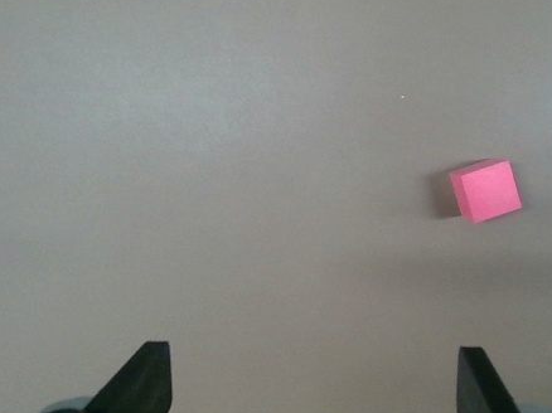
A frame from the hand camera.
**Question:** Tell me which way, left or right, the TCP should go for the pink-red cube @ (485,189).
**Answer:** Right

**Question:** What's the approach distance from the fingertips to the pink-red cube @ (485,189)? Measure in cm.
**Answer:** 41.1 centimeters

